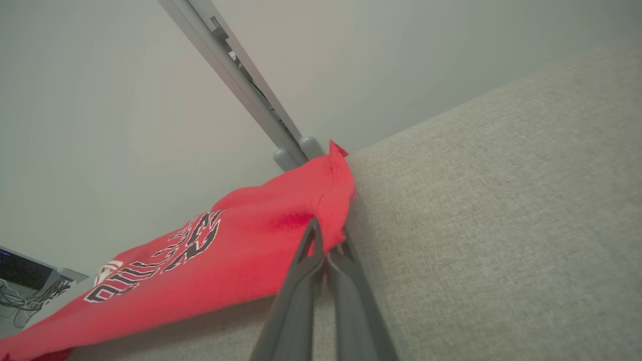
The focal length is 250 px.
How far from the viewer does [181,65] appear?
426 millimetres

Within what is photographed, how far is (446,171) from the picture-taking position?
0.179 metres

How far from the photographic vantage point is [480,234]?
0.138m

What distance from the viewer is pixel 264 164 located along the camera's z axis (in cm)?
59.7

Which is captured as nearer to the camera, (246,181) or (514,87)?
(514,87)

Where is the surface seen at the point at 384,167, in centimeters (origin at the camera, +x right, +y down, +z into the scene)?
(5.5, -2.9, 21.4)

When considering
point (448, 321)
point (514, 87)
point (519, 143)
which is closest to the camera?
point (448, 321)

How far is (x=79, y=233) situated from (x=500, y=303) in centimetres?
103.0

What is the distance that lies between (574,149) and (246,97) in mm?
480

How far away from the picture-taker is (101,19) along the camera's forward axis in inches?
14.44

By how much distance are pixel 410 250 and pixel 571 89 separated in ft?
0.580

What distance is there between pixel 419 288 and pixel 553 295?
0.058 metres

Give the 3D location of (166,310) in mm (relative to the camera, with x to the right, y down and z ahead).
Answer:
(-108, 76, 169)

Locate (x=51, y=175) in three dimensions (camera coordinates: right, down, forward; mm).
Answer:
(-652, -61, 569)

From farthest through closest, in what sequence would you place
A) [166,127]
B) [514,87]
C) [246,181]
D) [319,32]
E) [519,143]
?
[246,181] > [166,127] > [319,32] > [514,87] > [519,143]

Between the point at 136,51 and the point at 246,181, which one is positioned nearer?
the point at 136,51

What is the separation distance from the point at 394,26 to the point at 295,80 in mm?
190

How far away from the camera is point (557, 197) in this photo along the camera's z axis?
5.19 inches

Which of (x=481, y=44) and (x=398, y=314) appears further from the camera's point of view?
(x=481, y=44)

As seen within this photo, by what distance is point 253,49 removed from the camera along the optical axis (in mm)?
416

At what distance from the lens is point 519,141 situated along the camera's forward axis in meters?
0.168

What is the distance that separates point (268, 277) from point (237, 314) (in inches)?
2.23

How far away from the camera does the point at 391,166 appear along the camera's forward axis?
21.0 centimetres
